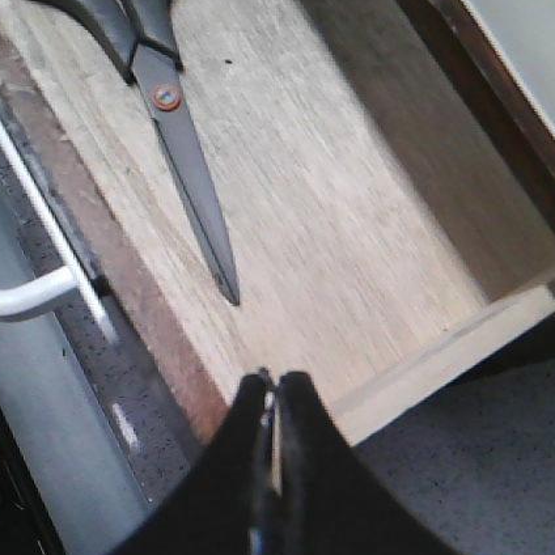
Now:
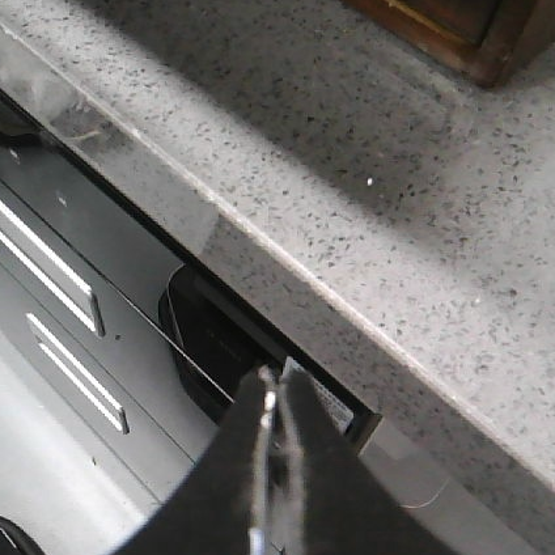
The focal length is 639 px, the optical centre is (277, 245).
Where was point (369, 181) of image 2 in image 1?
hidden
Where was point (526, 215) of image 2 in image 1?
hidden
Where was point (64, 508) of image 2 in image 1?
[30, 385]
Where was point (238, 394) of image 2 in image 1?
on the gripper
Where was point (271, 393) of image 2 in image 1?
on the gripper
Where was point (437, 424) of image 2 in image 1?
out of view
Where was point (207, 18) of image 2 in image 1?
hidden
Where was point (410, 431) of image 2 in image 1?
out of view
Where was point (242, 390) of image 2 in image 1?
on the gripper
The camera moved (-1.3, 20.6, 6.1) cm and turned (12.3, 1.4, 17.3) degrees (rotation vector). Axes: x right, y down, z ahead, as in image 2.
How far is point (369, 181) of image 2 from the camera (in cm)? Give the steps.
Match in image 1: hidden, so can't triangulate
Estimated depth ≈ 23.1 cm
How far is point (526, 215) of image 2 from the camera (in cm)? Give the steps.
Match in image 1: hidden, so can't triangulate
Estimated depth ≈ 22.8 cm
